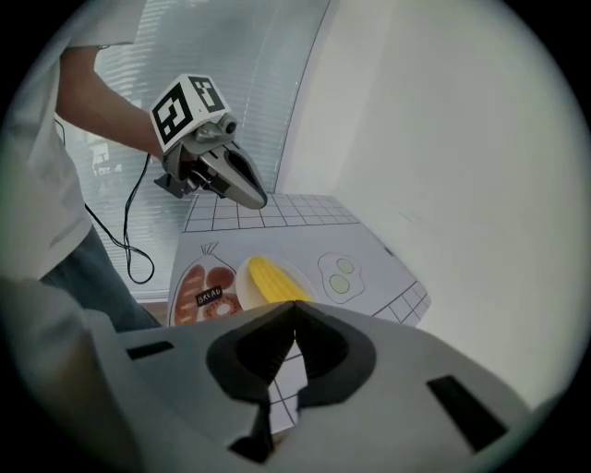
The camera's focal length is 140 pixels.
The nearer to the camera, of pixel <319, 181> and pixel <199, 151>, is pixel <199, 151>.
The segment joining pixel <333, 225> and pixel <187, 271> has a length of 0.411 m.
Of pixel <187, 271> and pixel <422, 186>, the shallower in depth is pixel <187, 271>.
The distance from the camera to pixel <209, 237> comes out to 0.284 m.
Comparing pixel <245, 251> with pixel <333, 225>, the nearer to the camera is pixel <245, 251>.
